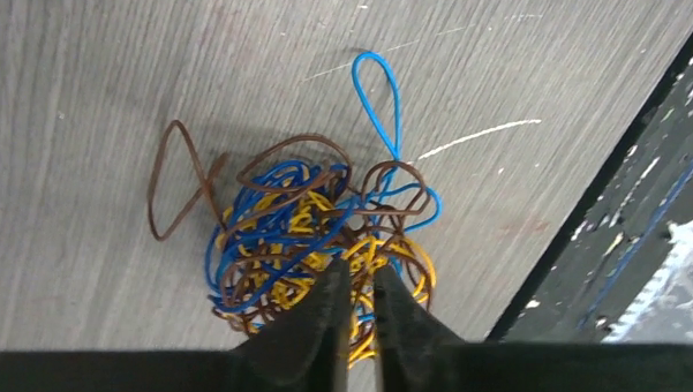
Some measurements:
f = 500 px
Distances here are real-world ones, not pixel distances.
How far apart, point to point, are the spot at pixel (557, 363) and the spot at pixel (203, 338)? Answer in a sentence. In the real scene, the spot at pixel (557, 363) and the spot at pixel (203, 338) are separated by 230 mm, point to point.
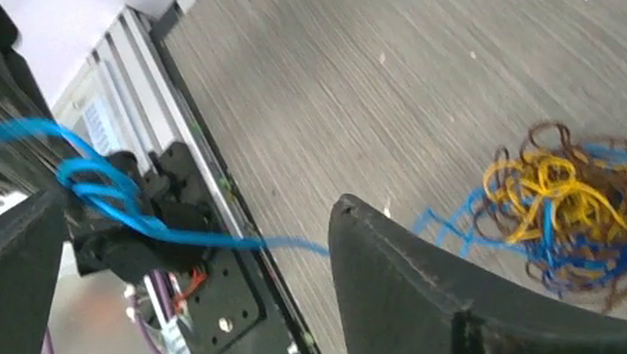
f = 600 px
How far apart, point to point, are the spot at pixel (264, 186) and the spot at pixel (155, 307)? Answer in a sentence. In the real scene, the spot at pixel (264, 186) and the spot at pixel (155, 307) are separated by 167 mm, point to point.
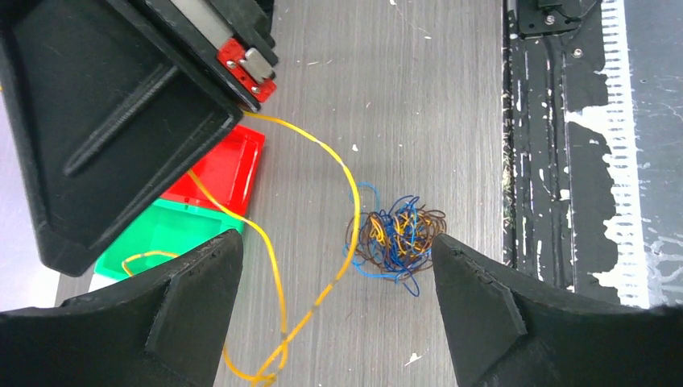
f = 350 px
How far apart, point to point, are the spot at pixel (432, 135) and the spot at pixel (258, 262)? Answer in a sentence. In the real scene, the spot at pixel (432, 135) and the spot at pixel (258, 262) are separated by 298 mm, point to point.
